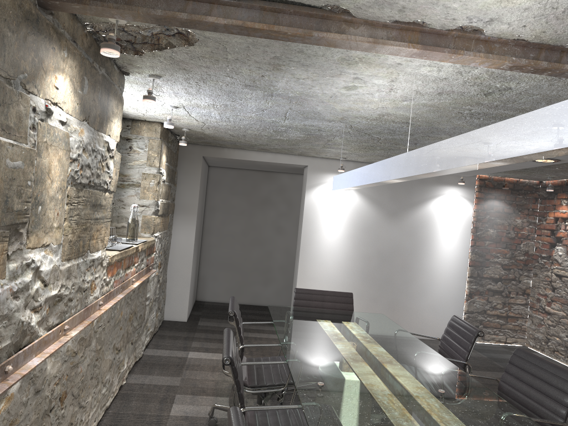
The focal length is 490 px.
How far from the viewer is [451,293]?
6279mm

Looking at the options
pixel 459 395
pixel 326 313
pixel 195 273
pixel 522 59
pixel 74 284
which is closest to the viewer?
pixel 522 59

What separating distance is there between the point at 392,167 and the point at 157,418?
2.24 meters

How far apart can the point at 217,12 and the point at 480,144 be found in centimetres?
102

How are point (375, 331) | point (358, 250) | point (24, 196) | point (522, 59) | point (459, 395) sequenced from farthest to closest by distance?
point (358, 250) > point (375, 331) > point (459, 395) > point (522, 59) > point (24, 196)

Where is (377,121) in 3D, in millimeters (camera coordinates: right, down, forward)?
(680, -667, 3576)

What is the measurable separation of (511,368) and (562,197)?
269 cm

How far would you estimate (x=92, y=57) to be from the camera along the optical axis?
2290mm

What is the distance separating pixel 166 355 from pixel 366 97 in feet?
10.00

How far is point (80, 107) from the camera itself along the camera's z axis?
2.18 metres

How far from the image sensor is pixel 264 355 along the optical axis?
4.87m

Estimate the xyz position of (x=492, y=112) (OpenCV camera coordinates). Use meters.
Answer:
(1.28, -0.61, 3.01)

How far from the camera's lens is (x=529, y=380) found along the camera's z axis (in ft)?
7.79

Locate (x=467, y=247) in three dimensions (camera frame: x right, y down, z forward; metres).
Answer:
(2.35, 0.44, 6.29)

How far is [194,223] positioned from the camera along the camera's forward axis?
594cm

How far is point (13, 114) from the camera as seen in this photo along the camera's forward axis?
1.56m

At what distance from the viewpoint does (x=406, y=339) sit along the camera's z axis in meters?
3.05

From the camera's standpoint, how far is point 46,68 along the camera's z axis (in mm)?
1781

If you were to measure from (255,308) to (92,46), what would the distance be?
5.39 meters

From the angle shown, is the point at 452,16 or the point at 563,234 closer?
the point at 452,16

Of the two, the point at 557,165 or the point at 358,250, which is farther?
the point at 358,250

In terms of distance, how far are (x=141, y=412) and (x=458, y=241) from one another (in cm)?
447
